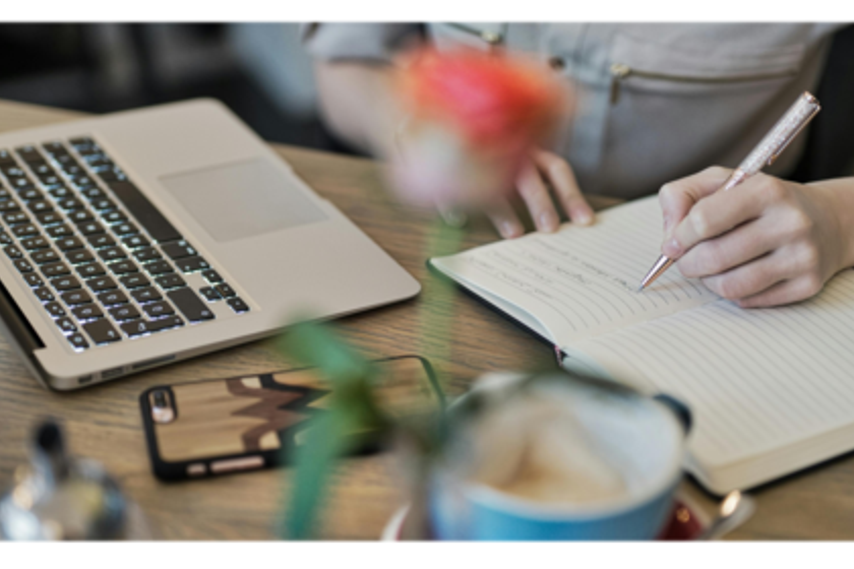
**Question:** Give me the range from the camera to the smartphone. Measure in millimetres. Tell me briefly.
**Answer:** 614 mm from the camera.

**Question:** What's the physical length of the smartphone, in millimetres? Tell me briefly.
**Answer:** Approximately 134 mm.

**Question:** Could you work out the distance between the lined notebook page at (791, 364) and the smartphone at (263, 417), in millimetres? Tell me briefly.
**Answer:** 258 mm or so.

